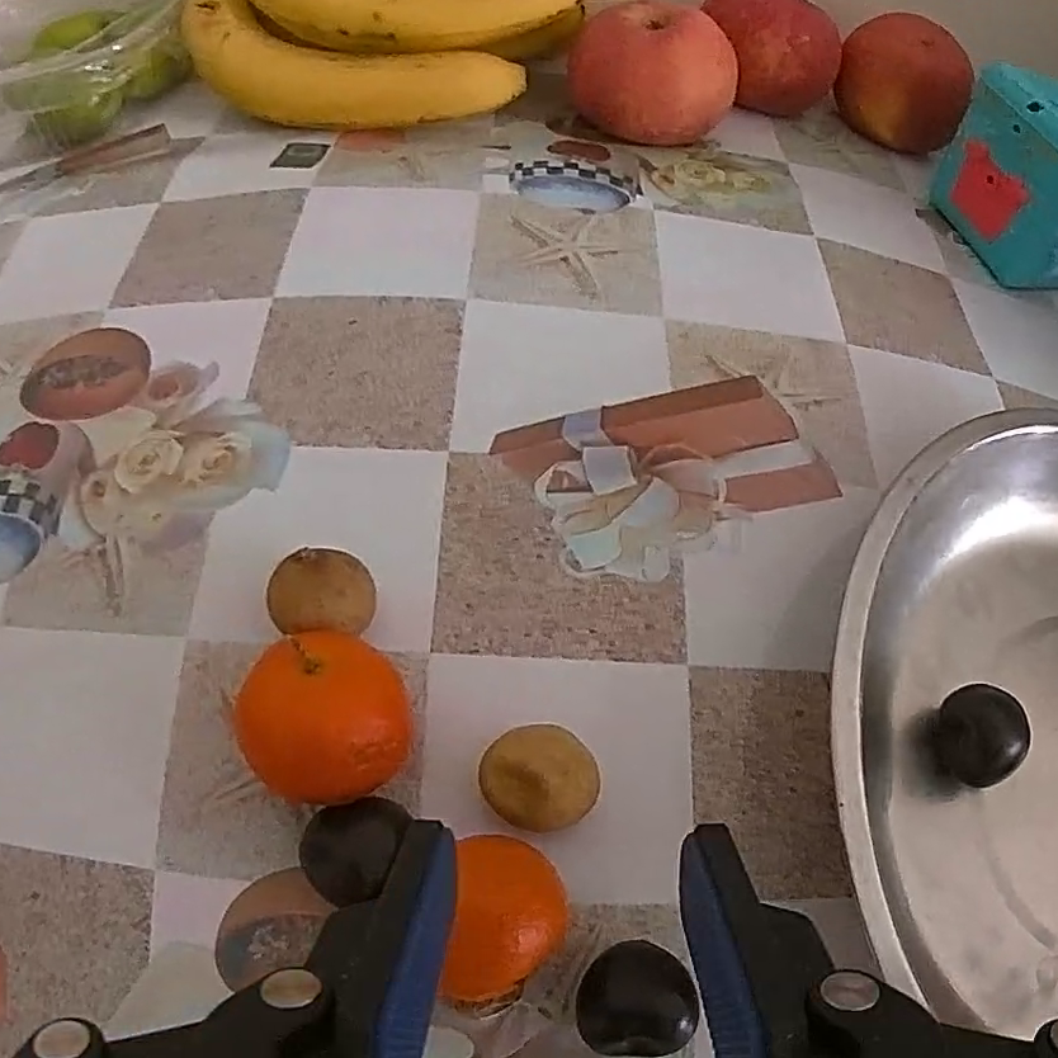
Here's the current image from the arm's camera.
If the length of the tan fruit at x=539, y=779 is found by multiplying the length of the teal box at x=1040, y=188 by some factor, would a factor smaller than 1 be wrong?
No.

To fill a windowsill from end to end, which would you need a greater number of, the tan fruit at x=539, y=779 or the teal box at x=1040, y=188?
The tan fruit.

